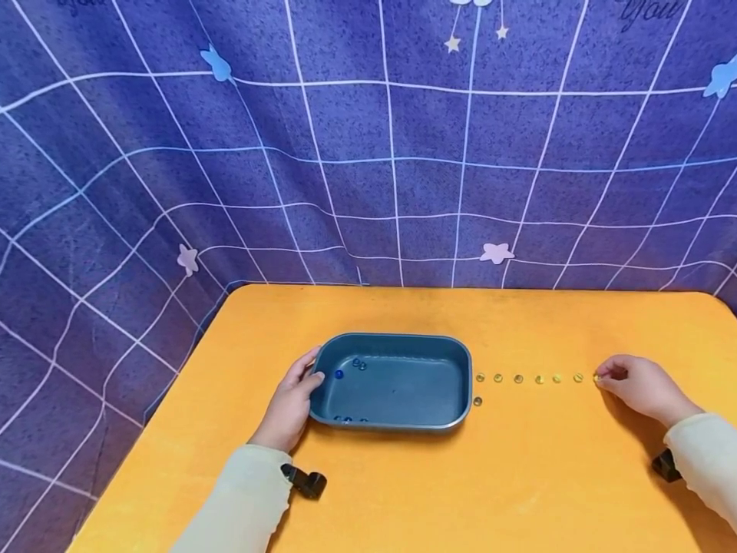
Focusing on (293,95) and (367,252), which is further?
(367,252)

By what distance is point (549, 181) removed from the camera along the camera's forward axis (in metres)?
0.494

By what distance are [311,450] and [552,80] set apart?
61.7 cm

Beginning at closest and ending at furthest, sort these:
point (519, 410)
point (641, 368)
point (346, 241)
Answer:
point (641, 368), point (519, 410), point (346, 241)

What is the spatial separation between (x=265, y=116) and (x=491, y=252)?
1.421 feet

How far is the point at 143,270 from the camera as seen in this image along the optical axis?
621 millimetres

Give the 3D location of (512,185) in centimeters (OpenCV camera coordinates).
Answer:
(21.2, -14.9, 51.4)

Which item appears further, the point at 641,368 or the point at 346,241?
the point at 346,241

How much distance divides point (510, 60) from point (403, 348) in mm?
480

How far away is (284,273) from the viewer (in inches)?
31.76

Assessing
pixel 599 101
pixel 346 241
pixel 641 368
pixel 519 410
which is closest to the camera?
pixel 599 101

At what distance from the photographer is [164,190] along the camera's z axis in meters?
0.657

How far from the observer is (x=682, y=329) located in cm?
56.8

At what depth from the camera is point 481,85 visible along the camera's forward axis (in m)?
0.412

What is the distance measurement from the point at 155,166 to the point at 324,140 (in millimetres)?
296

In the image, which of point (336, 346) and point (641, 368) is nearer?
point (641, 368)

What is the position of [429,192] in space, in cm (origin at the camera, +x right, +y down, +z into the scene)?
(9.8, -14.7, 57.2)

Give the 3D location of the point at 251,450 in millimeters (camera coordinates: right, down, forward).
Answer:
(-140, 237, 477)

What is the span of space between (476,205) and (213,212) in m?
0.463

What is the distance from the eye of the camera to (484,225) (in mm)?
603

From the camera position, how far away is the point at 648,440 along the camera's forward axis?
0.470 metres

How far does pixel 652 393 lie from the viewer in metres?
0.434

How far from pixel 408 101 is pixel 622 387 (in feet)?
1.730
